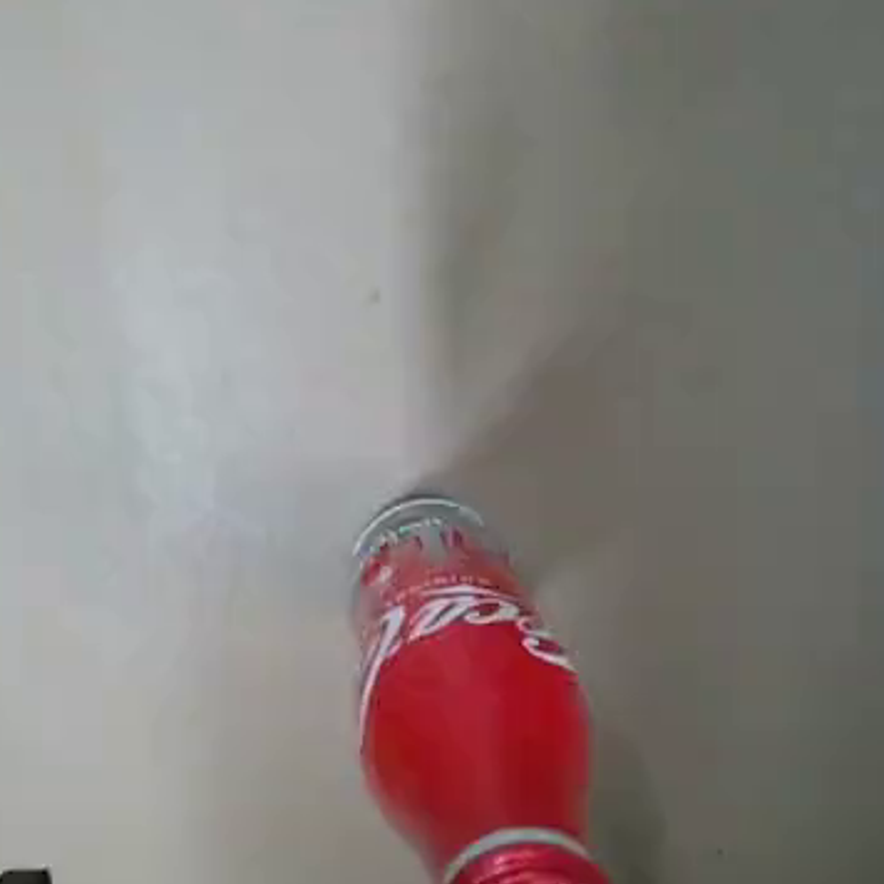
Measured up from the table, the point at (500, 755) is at 13.5 cm.
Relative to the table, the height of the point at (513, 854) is 16.5 cm.
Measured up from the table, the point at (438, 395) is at 0.0 cm.
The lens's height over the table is 29.6 cm.
